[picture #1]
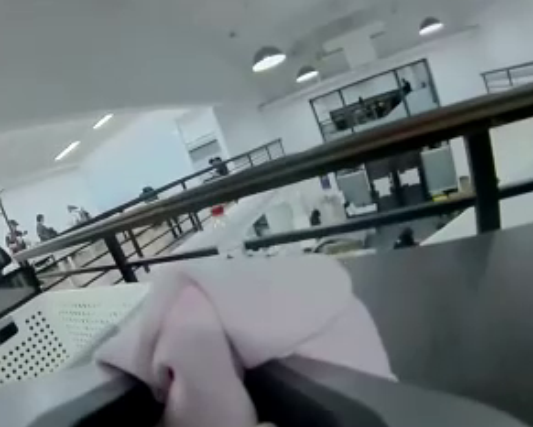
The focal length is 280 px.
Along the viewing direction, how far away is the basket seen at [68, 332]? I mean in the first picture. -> about 0.438 meters
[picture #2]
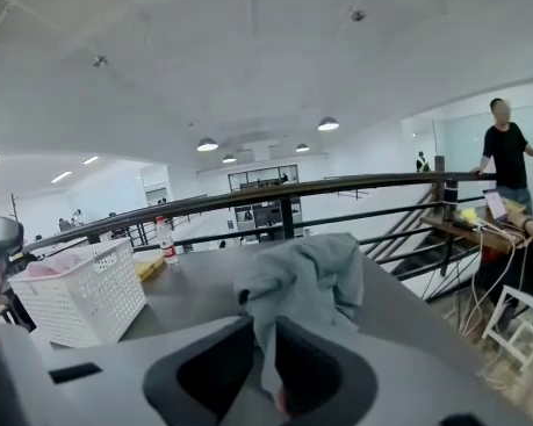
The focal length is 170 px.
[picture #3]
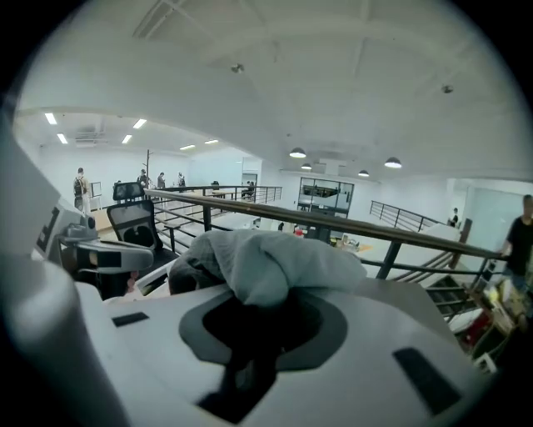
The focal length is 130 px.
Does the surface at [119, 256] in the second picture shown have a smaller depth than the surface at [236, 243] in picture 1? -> yep
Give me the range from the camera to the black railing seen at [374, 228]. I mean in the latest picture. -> about 0.576 meters
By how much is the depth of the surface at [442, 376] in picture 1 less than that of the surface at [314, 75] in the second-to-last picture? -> 3.166 meters
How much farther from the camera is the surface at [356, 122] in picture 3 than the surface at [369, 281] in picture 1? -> 2.253 meters
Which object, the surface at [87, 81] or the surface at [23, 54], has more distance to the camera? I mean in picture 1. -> the surface at [87, 81]
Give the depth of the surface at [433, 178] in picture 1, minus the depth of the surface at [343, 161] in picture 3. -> 2.469 meters
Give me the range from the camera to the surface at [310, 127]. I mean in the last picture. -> about 3.719 meters
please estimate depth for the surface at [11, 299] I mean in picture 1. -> about 1.226 meters
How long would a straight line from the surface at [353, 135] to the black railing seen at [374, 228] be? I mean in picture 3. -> about 4.788 meters
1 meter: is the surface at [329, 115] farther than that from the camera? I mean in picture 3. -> yep
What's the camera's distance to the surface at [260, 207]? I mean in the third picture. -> about 0.826 meters
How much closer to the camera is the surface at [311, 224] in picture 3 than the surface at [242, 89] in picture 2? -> 3.112 meters
